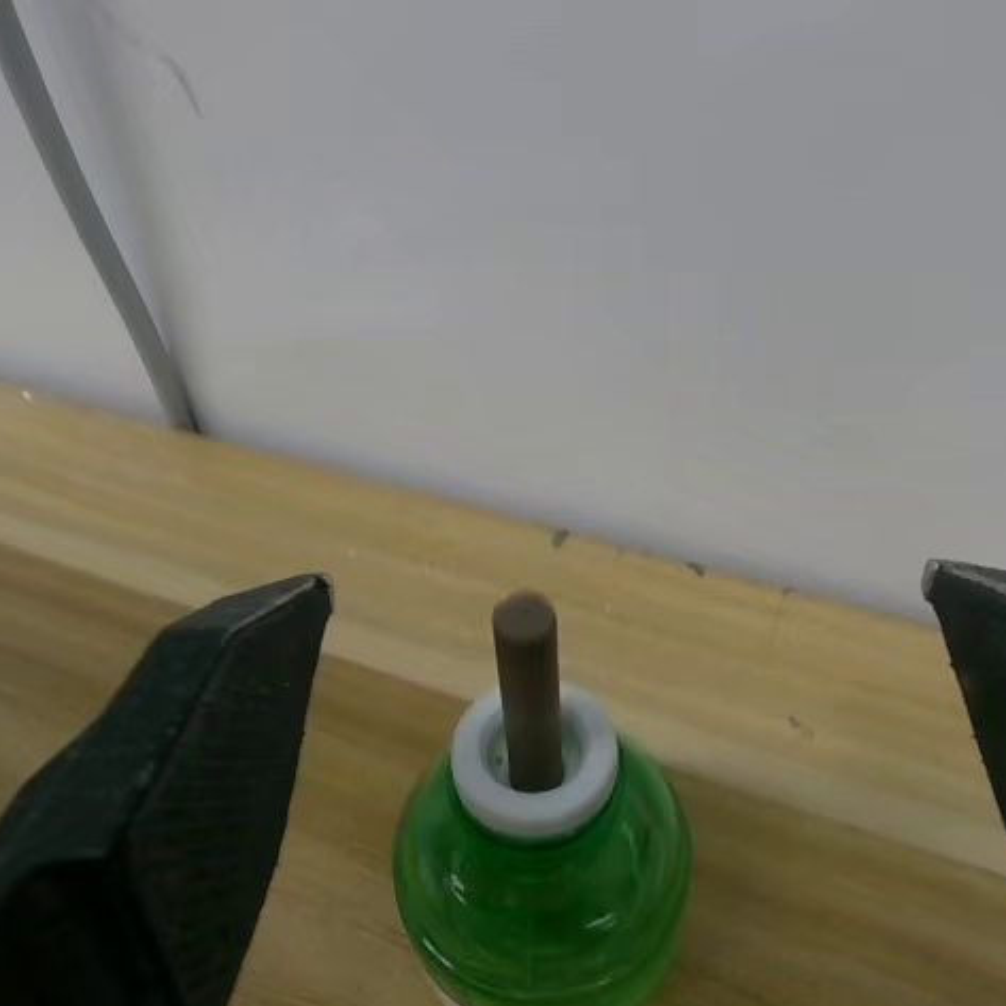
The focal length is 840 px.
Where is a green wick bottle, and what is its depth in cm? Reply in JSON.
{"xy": [543, 851], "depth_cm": 10.3}
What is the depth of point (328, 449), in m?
0.240
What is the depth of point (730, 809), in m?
0.156
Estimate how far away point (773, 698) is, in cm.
17.6
